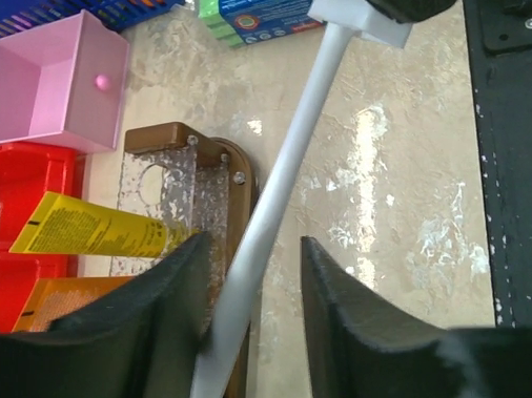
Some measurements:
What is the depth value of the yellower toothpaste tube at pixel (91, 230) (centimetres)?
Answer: 27.2
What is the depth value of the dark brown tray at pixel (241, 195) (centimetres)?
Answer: 37.8
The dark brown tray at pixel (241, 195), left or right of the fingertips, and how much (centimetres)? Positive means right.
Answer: -2.4
